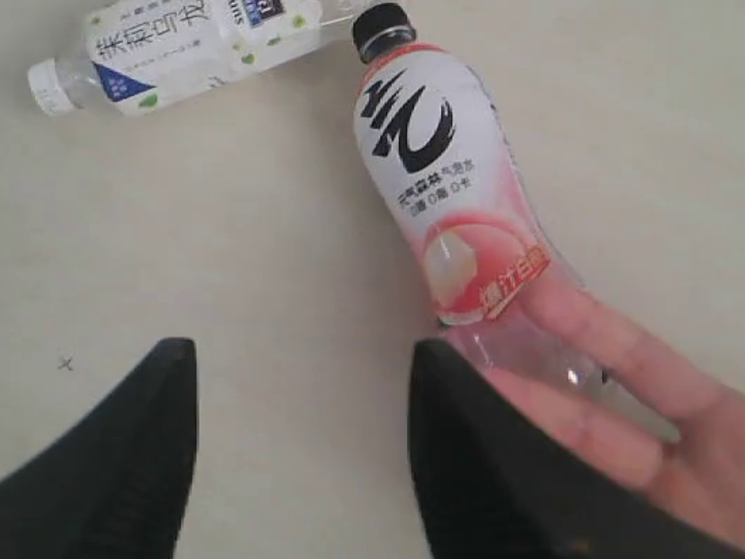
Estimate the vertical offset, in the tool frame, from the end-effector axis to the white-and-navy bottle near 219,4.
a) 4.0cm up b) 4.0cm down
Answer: a) 4.0cm up
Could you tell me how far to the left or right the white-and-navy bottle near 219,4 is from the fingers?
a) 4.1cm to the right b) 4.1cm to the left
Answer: b) 4.1cm to the left
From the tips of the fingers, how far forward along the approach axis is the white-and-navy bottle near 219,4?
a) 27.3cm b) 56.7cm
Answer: a) 27.3cm
